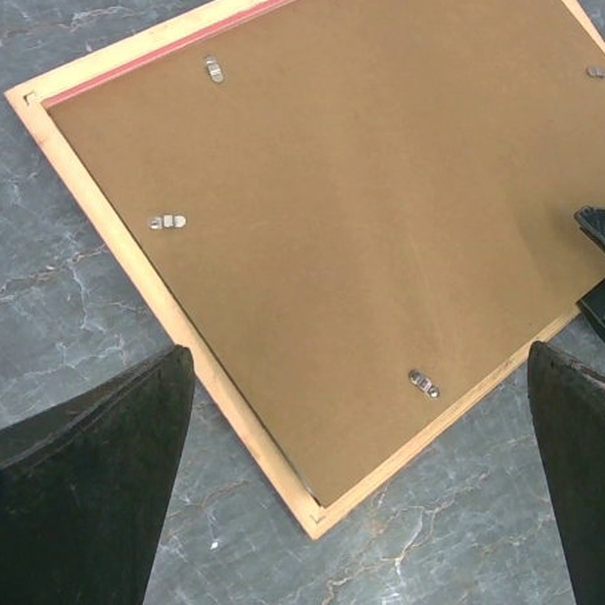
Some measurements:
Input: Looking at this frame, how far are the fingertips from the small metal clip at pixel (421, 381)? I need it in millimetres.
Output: Estimated at 262 millimetres.
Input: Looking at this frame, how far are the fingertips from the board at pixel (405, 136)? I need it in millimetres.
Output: Estimated at 317 millimetres.
